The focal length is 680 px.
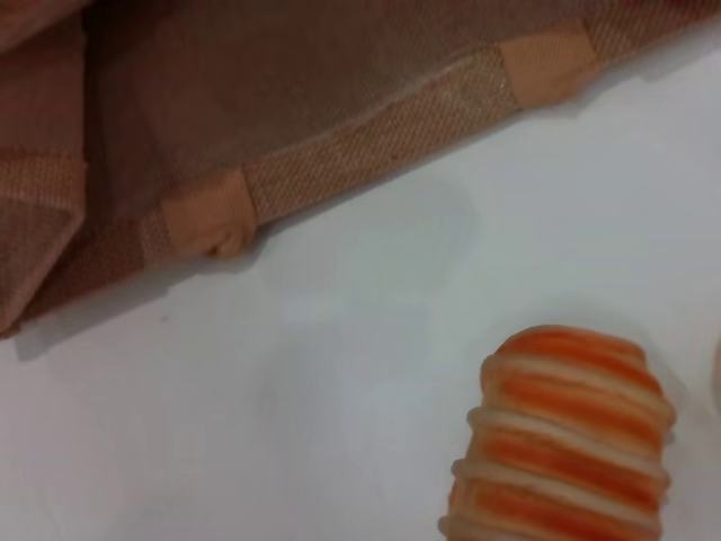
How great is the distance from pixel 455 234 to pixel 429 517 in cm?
11.0

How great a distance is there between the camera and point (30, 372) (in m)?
0.295

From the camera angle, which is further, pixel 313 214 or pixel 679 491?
pixel 313 214

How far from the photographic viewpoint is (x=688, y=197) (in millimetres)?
271

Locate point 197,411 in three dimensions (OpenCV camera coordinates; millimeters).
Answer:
(-68, 56, 272)

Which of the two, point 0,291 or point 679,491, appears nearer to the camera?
point 679,491

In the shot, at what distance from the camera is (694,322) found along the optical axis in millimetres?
251

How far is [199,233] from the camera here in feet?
0.989

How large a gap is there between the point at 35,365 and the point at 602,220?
0.244 meters

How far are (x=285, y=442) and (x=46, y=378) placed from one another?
0.111 m

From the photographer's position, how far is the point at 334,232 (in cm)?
29.2

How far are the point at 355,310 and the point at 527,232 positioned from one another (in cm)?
7.6

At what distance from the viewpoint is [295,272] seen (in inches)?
11.35

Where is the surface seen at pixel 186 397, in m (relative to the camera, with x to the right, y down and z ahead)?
(-0.073, 0.050, 0.275)

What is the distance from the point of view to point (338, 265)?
0.937 ft

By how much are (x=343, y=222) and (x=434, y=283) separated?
0.049 metres

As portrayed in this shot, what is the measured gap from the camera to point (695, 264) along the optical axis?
0.260 metres

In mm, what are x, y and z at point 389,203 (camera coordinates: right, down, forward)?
(9, -30, 292)

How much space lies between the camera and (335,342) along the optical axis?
274 mm

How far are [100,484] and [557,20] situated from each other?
0.265 metres
